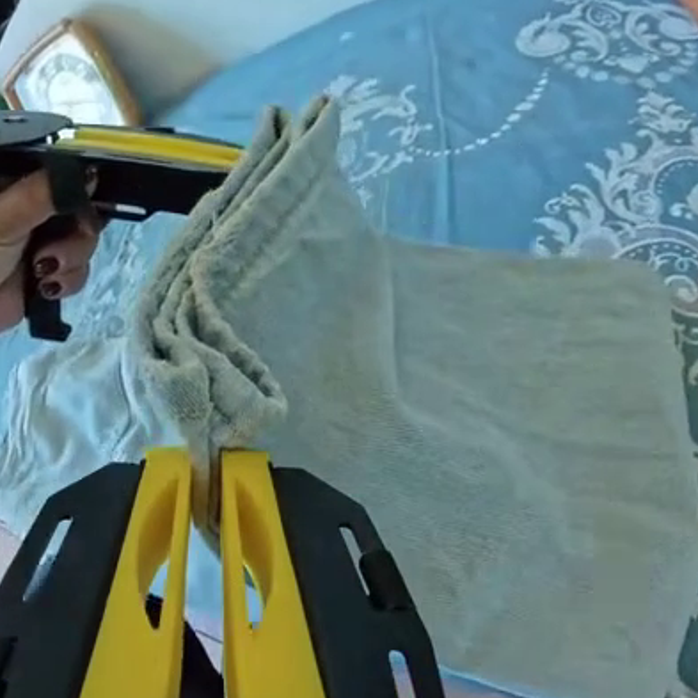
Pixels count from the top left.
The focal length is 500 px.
(1) Report the depth value at point column 317, row 41. Use cm.
Solution: About 117.9 cm from the camera.
(2) Can you estimate how far point column 52, row 45 is from point column 317, row 41? Use cm.
Solution: 86.5 cm or so.
(3) Depth reading at point column 20, row 91? Use cm.
Solution: Close to 145.3 cm.
(4) Find the distance between point column 39, row 373 and point column 450, row 205. Use cm.
Solution: ~77.0 cm
(5) How far are point column 20, row 91 and point column 444, row 126 from each other? Use cm.
Solution: It's about 156.8 cm.
(6) What's the camera depth reading for point column 444, row 126? Use cm.
Solution: Roughly 76.9 cm from the viewpoint.
